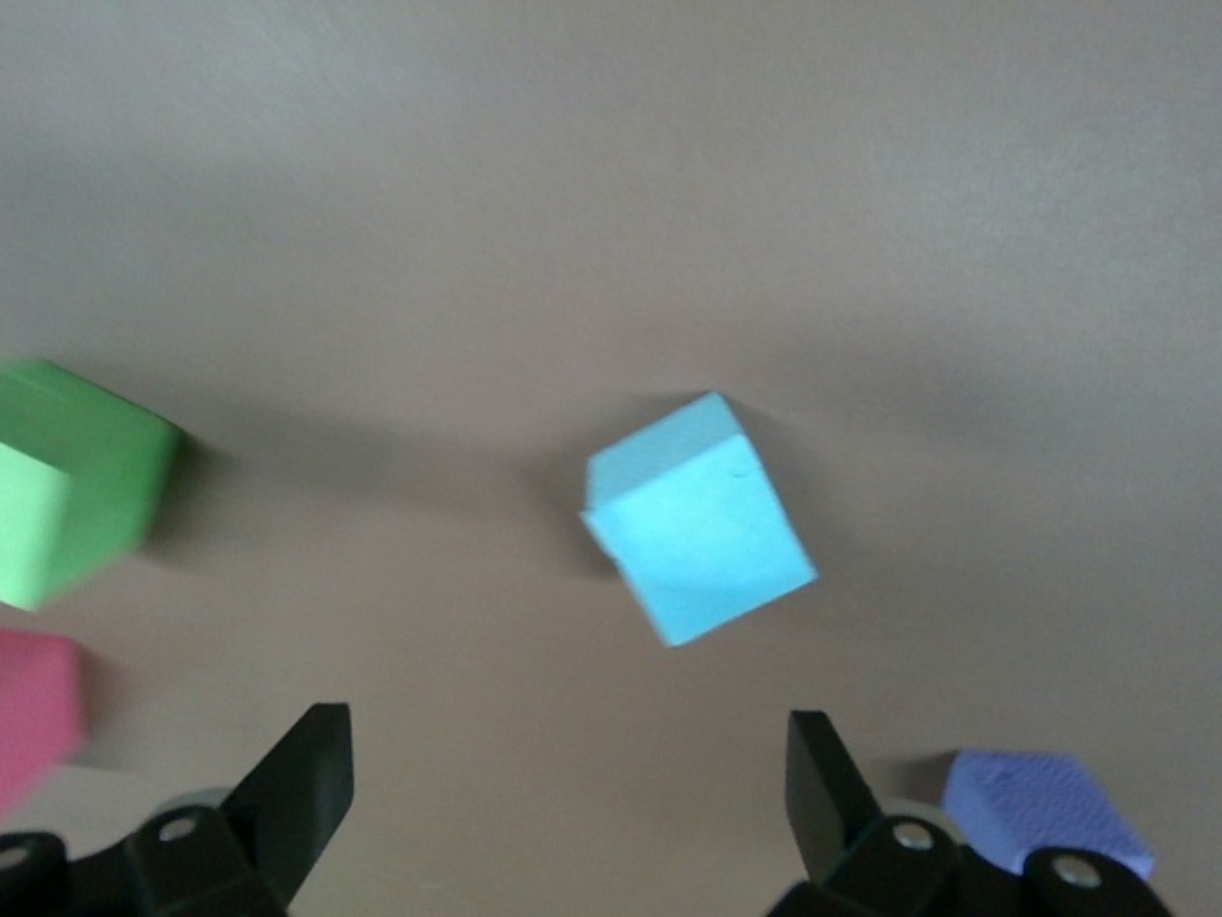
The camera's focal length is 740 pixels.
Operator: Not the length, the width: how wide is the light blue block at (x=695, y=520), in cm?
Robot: 6.0
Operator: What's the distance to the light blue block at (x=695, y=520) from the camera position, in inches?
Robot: 9.9
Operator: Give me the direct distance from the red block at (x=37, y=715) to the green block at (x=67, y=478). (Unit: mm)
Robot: 144
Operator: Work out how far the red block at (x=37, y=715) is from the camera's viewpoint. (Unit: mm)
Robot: 321
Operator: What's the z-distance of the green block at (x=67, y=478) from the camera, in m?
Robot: 0.249
